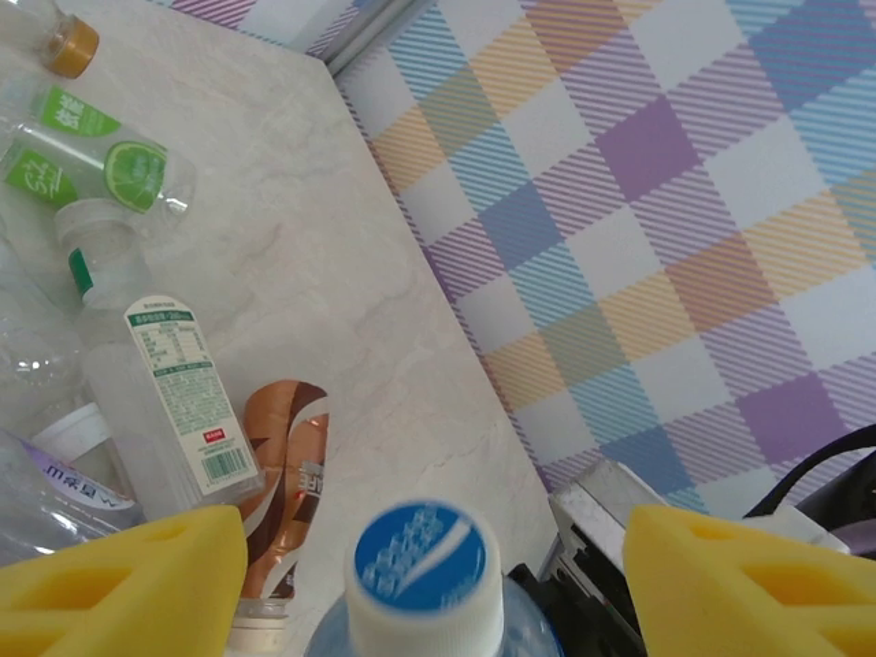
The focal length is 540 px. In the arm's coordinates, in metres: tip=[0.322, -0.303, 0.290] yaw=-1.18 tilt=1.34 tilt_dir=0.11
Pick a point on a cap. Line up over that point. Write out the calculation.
Cap: pixel (74, 55)
Spot straight below the gripper: below the picture
Gap right in the picture ≈ -0.126 m
Gap up in the picture ≈ 0.362 m
Picture right, in the arm's axes = (cos(yaw), sin(yaw)) = (cos(-1.18), sin(-1.18)) = (0.381, -0.925)
Picture up, in the arm's axes = (-sin(yaw), cos(yaw)) = (0.925, 0.381)
Move = gap right * picture right + gap up * picture up = -0.126 * (0.381, -0.925) + 0.362 * (0.925, 0.381) = (0.287, 0.254) m
Goal = tip + move = (0.322, -0.303) + (0.287, 0.254) = (0.609, -0.049) m
Length of the move = sqrt(0.287^2 + 0.254^2) = 0.383 m
Lined up before the move (within 0.02 m)? 0.383 >= 0.02, so no
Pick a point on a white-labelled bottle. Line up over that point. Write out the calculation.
White-labelled bottle: pixel (186, 457)
Spot straight below the gripper: below the picture
Gap right in the picture ≈ 0.035 m
Gap up in the picture ≈ 0.106 m
Picture right, in the arm's axes = (cos(yaw), sin(yaw)) = (cos(-1.18), sin(-1.18)) = (0.381, -0.925)
Picture up, in the arm's axes = (-sin(yaw), cos(yaw)) = (0.925, 0.381)
Move = gap right * picture right + gap up * picture up = 0.035 * (0.381, -0.925) + 0.106 * (0.925, 0.381) = (0.111, 0.008) m
Goal = tip + move = (0.322, -0.303) + (0.111, 0.008) = (0.433, -0.295) m
Length of the move = sqrt(0.111^2 + 0.008^2) = 0.111 m
Lined up before the move (within 0.02 m)? 0.111 >= 0.02, so no
